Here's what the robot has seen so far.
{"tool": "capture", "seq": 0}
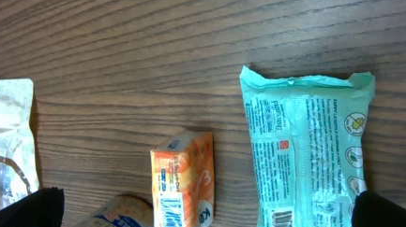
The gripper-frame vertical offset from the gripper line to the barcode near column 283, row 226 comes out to 9 centimetres down.
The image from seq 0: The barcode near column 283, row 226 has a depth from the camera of 20 centimetres.
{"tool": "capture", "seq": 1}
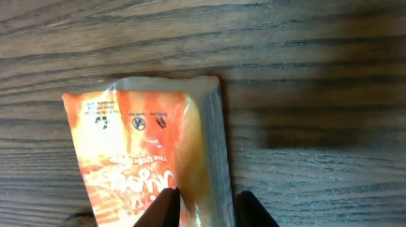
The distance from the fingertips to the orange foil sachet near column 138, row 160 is 3 centimetres.
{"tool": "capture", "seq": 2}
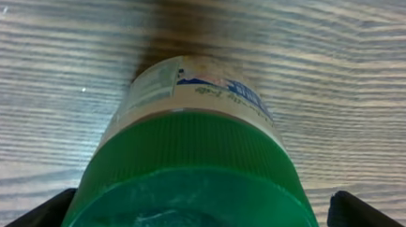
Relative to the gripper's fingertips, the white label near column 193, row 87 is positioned 1 centimetre left, 3 centimetres up and 1 centimetre forward.
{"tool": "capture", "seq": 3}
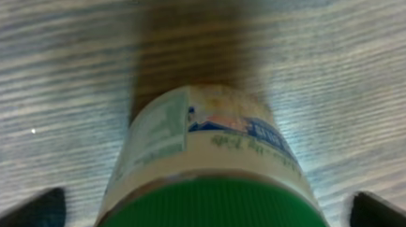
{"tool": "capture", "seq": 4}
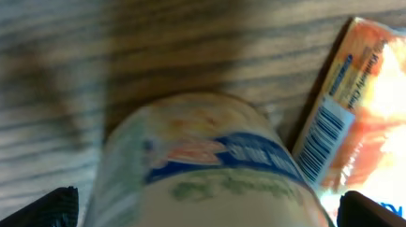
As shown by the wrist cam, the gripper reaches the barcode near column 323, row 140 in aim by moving up.
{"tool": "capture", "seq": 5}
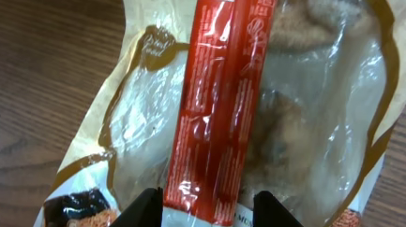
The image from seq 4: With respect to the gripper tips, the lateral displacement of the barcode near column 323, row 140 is 4 centimetres right.
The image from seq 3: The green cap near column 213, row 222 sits 3 centimetres from the gripper's fingertips.
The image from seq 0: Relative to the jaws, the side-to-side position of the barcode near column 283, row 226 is 5 centimetres right.
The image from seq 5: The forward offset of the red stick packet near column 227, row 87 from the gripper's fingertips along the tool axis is 3 centimetres.
